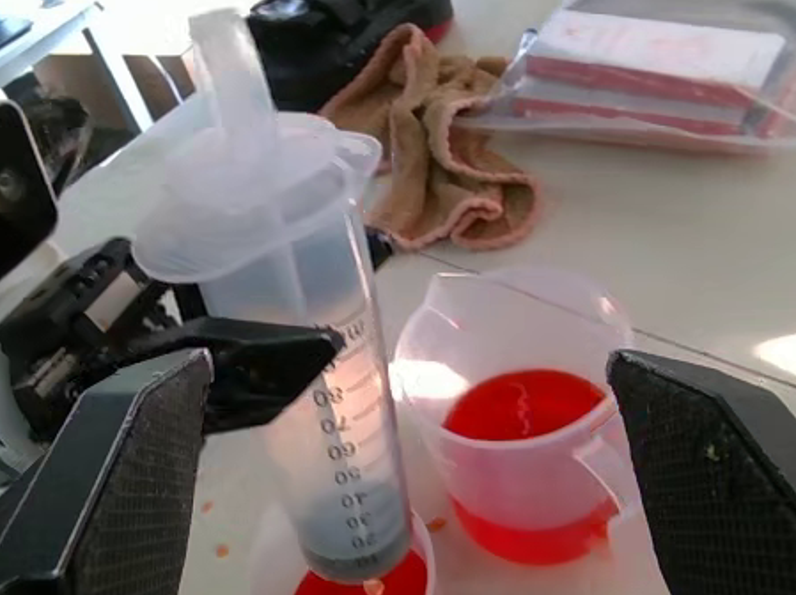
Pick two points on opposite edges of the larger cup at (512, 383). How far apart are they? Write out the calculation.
Real span ≈ 13.2 cm
Edges: (509, 270), (519, 560)
Apparent span = √((519 − 509)² + (560 − 270)²) = 290 px
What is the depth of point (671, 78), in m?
0.464
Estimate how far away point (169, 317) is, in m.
0.215
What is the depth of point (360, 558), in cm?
21.4
